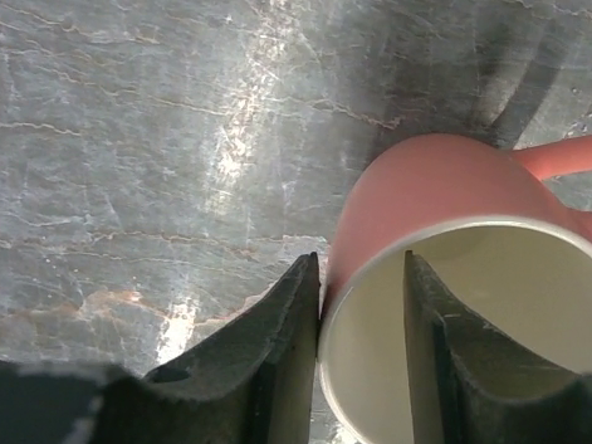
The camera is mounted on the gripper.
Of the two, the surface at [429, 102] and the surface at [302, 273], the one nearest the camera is the surface at [302, 273].
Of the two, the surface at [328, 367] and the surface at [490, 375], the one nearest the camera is the surface at [490, 375].
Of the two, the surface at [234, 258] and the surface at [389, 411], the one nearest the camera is the surface at [389, 411].
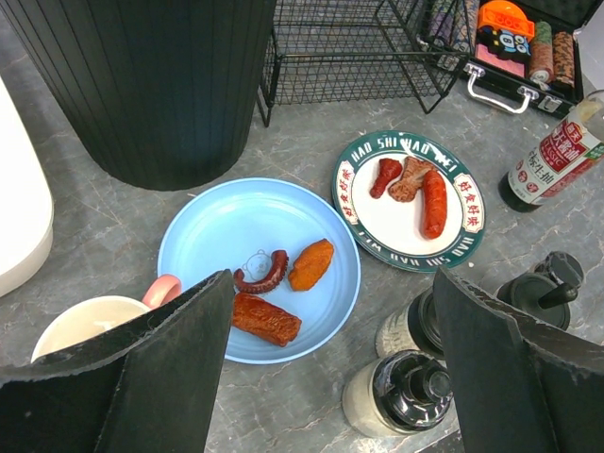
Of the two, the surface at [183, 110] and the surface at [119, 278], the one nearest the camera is the surface at [183, 110].
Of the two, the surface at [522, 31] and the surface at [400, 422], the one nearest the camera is the surface at [400, 422].
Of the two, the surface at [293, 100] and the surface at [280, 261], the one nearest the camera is the surface at [280, 261].
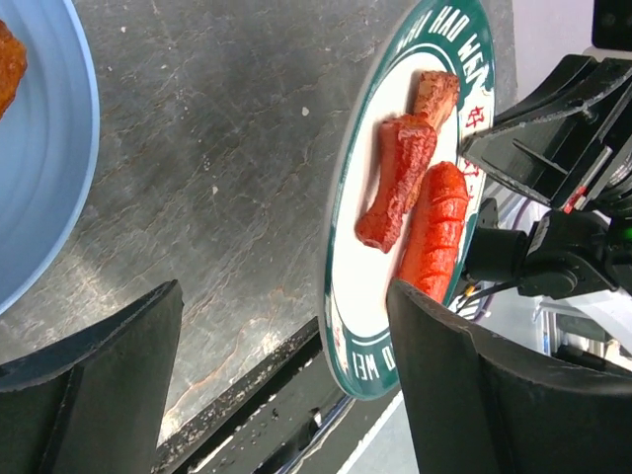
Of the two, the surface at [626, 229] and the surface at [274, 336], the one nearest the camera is the surface at [274, 336].
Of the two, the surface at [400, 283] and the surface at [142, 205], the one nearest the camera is the surface at [400, 283].
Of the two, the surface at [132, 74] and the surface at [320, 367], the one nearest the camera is the surface at [132, 74].
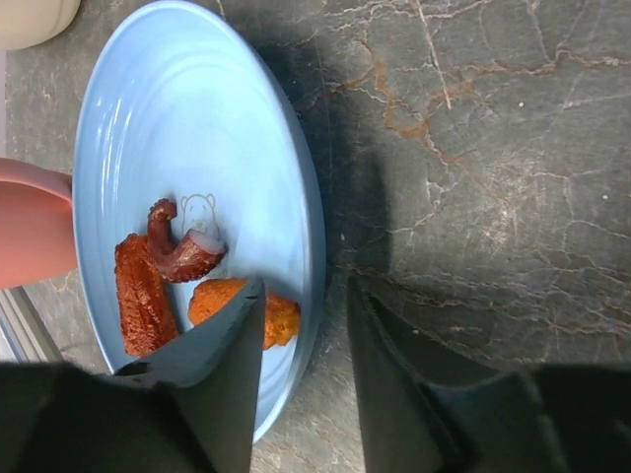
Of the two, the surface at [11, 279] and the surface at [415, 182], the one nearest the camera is the surface at [415, 182].
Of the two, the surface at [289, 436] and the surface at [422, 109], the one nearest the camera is the surface at [422, 109].
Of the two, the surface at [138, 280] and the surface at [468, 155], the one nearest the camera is the surface at [468, 155].
